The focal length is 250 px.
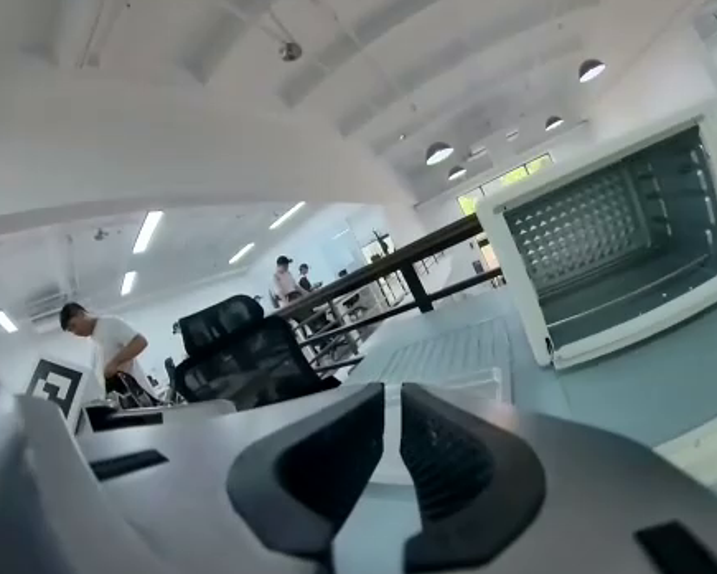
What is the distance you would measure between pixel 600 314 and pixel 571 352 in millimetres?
103

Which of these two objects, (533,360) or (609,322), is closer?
(609,322)

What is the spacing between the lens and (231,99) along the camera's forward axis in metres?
2.664

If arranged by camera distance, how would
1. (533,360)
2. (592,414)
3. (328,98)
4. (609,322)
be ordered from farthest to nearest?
1. (328,98)
2. (533,360)
3. (609,322)
4. (592,414)

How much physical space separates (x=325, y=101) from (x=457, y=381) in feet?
14.557

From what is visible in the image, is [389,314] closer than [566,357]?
No

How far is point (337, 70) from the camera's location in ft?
9.472

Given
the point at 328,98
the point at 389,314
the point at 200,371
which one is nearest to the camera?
the point at 200,371

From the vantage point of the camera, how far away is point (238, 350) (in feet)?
3.252

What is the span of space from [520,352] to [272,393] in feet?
2.999

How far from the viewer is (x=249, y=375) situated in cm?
96.5

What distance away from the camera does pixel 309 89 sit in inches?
122.76

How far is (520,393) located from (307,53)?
393.8 cm

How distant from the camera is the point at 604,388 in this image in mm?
215

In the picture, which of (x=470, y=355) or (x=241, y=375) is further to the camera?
(x=241, y=375)

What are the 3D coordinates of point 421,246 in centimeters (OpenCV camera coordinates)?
(24.7, -15.8, 95.4)

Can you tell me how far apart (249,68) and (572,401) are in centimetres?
384.5

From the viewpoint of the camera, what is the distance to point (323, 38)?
7.551ft

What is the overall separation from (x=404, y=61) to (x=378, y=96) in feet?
2.469

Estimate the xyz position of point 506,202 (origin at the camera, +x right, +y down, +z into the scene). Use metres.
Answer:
(0.184, -0.104, 0.265)

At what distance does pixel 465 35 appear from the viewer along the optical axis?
2.510m

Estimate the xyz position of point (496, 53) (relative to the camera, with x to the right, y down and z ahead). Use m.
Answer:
(2.282, -4.013, 2.814)

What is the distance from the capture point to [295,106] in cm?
336.7
